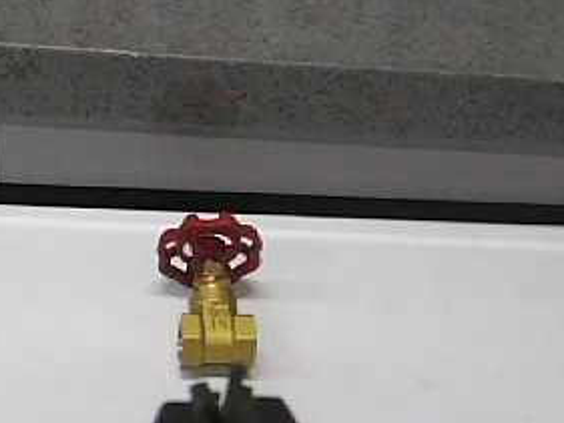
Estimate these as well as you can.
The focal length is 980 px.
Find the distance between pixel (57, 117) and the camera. 50.7cm
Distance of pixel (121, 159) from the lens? 53.9cm
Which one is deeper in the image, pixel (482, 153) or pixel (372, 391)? pixel (482, 153)
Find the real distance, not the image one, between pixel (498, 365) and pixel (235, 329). 13.3cm
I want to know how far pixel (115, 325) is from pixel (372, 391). 12.6cm
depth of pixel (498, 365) 48.1cm
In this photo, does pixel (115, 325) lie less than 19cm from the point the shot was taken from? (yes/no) no
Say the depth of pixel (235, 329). 44.2cm
